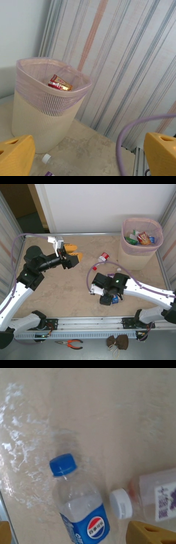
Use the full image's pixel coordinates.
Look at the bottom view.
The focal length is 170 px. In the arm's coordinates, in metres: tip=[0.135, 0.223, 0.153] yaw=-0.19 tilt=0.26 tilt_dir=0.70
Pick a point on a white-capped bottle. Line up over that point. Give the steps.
White-capped bottle: pixel (174, 499)
Where the gripper would land: (54, 474)
Gap right in the picture ≈ 0.155 m
Gap up in the picture ≈ -0.040 m
Picture right, in the arm's axes = (cos(yaw), sin(yaw)) = (cos(-0.19), sin(-0.19)) = (0.982, -0.189)
Picture up, in the arm's axes = (-sin(yaw), cos(yaw)) = (0.189, 0.982)
Move = gap right × picture right + gap up × picture up = 0.155 × (0.982, -0.189) + (-0.040) × (0.189, 0.982) = (0.145, -0.069) m
Target = tip + move = (0.135, 0.223) + (0.145, -0.069) = (0.280, 0.154) m
Distance to move = √(0.145² + (-0.069)²) = 0.161 m
Lined up before moving (within 0.02 m)? 0.161 ≥ 0.02, so no
